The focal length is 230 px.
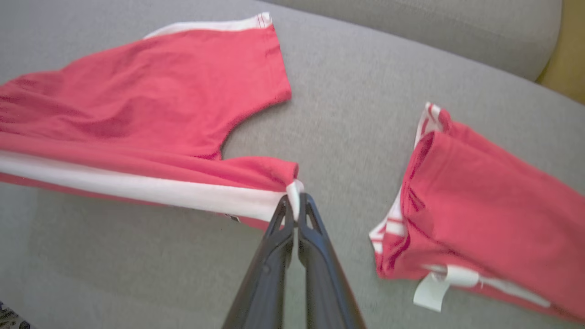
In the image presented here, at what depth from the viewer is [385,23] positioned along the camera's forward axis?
379 millimetres

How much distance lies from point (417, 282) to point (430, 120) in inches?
5.96

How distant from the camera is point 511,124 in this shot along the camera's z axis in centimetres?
25.2

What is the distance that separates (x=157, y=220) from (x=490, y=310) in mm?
320

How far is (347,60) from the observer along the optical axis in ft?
0.916

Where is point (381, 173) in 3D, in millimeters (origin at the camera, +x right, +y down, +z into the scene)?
(89, -9, 226)

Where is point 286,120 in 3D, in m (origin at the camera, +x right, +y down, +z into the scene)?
(-0.007, -0.067, 0.245)

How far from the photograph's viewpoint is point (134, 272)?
0.693 ft

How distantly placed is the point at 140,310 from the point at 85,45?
35.5 cm

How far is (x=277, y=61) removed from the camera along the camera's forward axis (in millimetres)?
263

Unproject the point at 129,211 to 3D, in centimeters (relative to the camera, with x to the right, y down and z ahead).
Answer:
(-16.6, 3.0, 22.4)

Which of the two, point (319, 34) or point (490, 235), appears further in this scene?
point (319, 34)

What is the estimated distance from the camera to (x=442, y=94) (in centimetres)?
26.1

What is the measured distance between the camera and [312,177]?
0.225 m

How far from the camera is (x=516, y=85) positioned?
10.95 inches

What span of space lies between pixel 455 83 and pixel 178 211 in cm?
34.9

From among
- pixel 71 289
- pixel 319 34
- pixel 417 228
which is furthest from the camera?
pixel 319 34

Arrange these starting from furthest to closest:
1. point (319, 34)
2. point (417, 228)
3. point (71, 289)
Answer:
point (319, 34), point (71, 289), point (417, 228)

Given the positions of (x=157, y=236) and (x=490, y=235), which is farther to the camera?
(x=157, y=236)

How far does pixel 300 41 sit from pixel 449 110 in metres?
0.200

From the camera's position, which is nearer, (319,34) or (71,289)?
(71,289)

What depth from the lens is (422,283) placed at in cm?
19.6

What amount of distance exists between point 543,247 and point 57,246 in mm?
455
